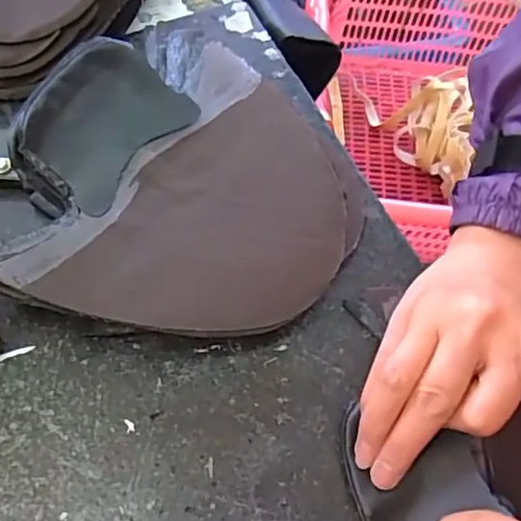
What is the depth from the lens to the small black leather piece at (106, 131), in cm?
32.0
